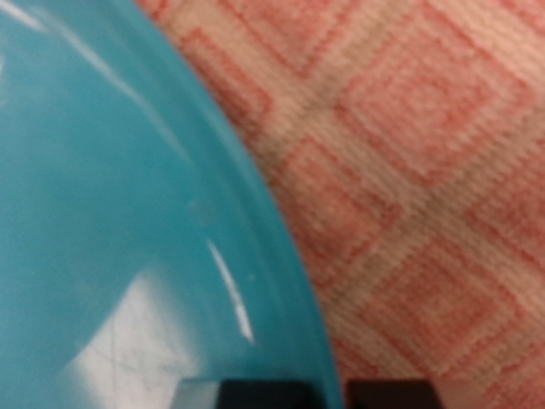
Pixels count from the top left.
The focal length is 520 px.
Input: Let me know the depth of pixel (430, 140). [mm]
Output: 69
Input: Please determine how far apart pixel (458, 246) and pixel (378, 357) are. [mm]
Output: 20
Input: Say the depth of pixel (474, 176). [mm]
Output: 69
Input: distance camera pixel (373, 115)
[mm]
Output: 71
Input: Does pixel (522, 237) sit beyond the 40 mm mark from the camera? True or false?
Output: true
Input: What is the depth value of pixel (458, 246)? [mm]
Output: 71
